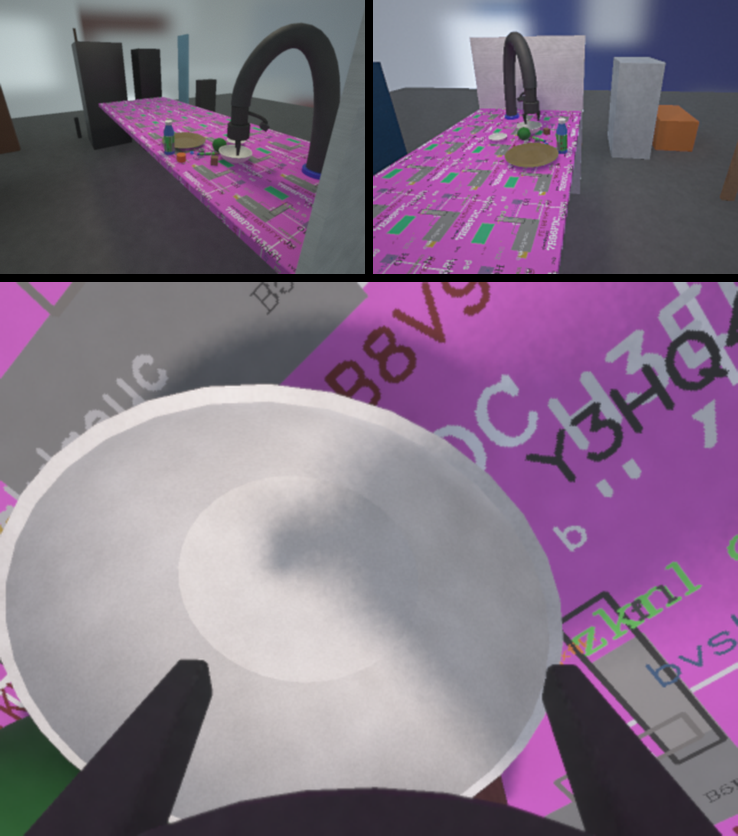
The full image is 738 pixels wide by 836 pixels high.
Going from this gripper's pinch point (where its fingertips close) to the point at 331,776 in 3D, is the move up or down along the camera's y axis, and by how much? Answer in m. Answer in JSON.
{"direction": "down", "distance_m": 0.040}

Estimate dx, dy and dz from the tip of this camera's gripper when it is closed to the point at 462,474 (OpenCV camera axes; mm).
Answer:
(16, -42, -12)

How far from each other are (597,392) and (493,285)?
0.037 metres

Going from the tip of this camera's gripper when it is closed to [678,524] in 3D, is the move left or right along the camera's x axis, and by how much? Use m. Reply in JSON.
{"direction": "right", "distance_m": 0.084}

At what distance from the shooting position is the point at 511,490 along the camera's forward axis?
0.151m

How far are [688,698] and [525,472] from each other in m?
0.100

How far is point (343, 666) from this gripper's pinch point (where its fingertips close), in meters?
0.055

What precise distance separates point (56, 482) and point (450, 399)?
0.090m

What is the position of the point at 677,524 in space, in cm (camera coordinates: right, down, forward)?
(8.5, -0.9, 15.6)

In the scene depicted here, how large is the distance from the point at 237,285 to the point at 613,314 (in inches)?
3.42

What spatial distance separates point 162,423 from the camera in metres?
0.111

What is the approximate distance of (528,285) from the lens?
5.03 inches

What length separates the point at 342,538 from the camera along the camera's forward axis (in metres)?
0.154

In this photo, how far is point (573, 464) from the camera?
0.148 m

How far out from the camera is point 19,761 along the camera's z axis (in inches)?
5.81

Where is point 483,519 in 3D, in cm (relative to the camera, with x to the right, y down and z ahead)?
(2.6, -0.9, 12.6)

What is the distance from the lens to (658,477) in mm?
149

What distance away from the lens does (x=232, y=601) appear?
6.46 inches

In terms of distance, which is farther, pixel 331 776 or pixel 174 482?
pixel 331 776

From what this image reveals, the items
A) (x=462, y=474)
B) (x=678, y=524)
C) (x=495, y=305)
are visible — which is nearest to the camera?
(x=462, y=474)

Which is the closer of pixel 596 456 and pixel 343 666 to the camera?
pixel 596 456

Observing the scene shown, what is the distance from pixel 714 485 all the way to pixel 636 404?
0.033 meters

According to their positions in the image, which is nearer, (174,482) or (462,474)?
(462,474)

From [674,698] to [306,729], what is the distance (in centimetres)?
12.0

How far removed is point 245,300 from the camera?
0.130 metres

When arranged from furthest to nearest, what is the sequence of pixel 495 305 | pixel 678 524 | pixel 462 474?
pixel 678 524 > pixel 495 305 > pixel 462 474

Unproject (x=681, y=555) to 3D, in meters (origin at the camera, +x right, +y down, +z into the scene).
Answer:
(0.089, -0.001, 0.160)
